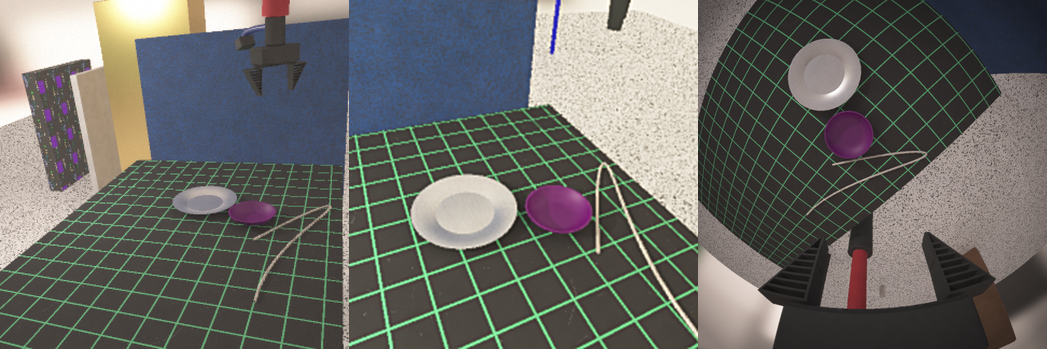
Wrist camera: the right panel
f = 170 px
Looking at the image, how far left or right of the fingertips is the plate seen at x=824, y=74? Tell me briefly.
My estimate is 4.0 in to the left.
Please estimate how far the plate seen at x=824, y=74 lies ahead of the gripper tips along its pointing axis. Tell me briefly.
Roughly 11.6 in.
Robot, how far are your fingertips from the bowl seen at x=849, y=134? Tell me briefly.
approx 11.8 in
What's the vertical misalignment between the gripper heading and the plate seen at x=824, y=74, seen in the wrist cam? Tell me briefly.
Looks like 6.5 in up.
